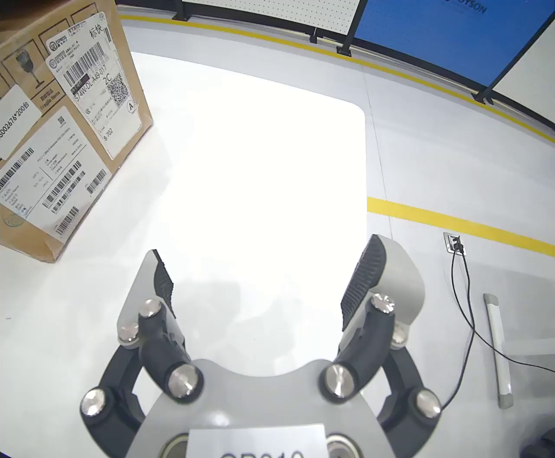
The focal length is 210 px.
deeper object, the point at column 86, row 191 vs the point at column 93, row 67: the point at column 86, row 191
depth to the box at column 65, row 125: 0.182m
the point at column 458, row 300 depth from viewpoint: 0.893m
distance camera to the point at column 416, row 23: 1.528m
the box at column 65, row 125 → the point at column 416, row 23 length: 2.528m
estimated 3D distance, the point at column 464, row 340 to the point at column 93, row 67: 1.288m
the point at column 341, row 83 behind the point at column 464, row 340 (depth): 0.750m
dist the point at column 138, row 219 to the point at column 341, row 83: 1.886m
